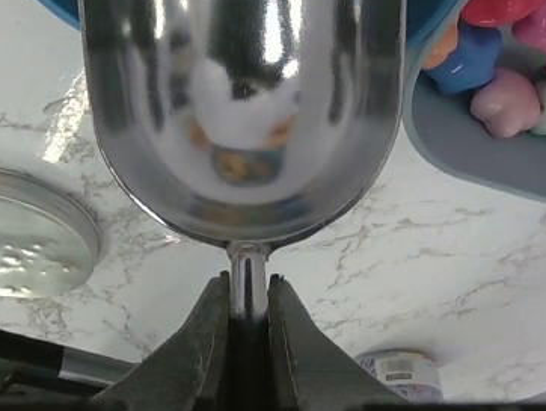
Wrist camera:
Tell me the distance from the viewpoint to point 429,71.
0.180 m
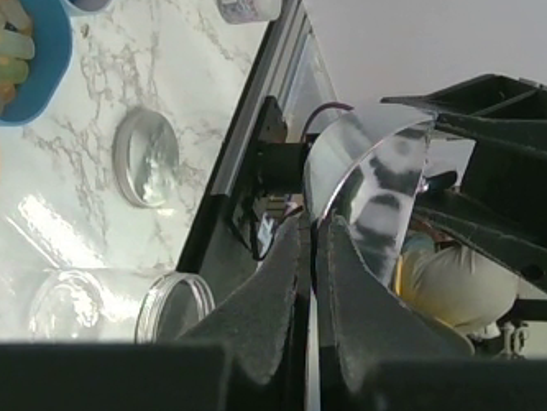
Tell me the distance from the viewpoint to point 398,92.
1.040 m
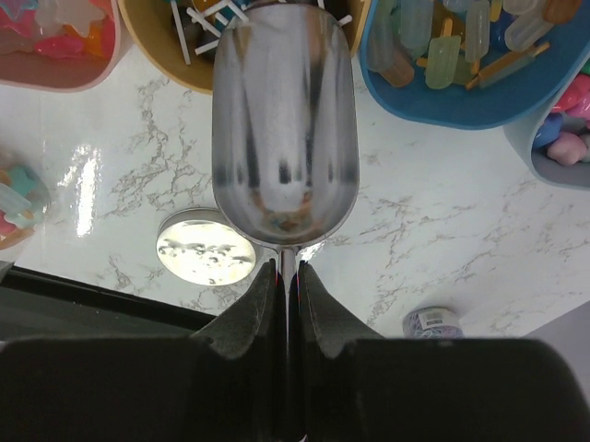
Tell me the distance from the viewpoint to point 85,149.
0.244 m
